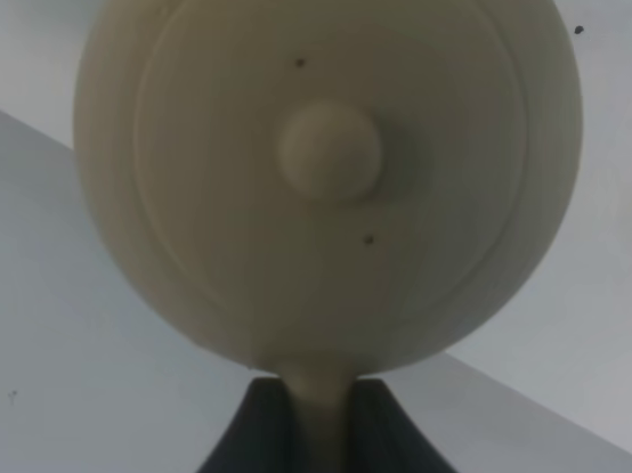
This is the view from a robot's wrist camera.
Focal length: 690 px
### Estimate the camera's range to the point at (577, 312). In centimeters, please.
32.1 centimeters.

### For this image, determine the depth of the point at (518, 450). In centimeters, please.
40.4 centimeters.

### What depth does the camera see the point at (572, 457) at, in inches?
16.2 inches.

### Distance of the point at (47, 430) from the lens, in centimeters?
34.6 centimeters.

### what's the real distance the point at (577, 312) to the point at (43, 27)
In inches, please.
10.0 inches.

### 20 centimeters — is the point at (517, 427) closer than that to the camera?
Nope.

